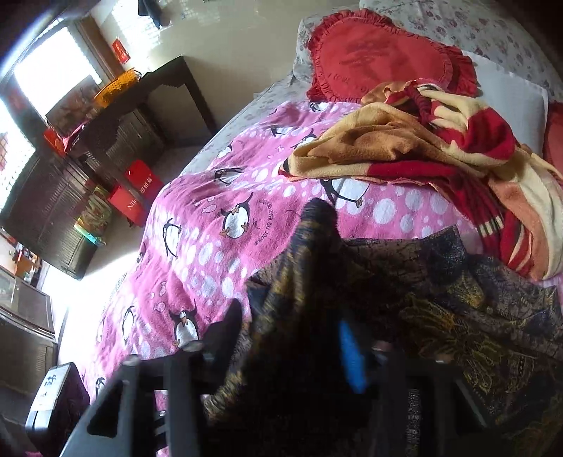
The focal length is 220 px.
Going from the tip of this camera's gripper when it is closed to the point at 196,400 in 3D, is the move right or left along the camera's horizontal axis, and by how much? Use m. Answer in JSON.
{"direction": "left", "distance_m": 0.027}

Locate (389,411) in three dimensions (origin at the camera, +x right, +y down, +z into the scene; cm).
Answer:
(3.0, 4.6, 4.3)

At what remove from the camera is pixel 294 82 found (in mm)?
541

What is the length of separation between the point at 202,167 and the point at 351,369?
448 mm

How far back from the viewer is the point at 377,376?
0.202 feet

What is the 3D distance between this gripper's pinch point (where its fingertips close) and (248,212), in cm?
11.6

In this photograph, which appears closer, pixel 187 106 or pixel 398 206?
pixel 398 206

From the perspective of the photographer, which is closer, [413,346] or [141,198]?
[413,346]

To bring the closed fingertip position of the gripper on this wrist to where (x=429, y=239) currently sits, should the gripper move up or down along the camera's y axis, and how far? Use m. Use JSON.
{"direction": "up", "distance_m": 0.044}

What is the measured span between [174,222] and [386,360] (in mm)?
271

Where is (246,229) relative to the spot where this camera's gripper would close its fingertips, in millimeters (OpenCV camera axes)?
(-37, -56, 78)

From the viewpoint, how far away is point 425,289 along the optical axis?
0.385 ft

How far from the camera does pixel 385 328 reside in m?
0.116

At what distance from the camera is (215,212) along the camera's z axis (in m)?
0.235

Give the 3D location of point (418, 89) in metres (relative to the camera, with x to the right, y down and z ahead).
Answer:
(0.184, -0.218, 0.191)

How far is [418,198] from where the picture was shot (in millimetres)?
154

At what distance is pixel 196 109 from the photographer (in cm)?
124.4

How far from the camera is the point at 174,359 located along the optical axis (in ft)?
0.215

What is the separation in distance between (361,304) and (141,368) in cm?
12.0

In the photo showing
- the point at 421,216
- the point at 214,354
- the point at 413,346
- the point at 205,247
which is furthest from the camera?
the point at 205,247

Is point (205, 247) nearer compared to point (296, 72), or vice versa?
point (205, 247)

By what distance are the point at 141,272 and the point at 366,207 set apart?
0.311 metres

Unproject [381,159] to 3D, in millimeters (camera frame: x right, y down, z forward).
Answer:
(83, -76, 158)

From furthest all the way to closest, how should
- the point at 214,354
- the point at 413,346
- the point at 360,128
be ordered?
the point at 360,128
the point at 413,346
the point at 214,354

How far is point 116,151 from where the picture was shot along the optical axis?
4.455 feet

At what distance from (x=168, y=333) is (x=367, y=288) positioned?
0.671ft

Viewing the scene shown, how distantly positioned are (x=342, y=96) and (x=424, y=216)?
390 mm
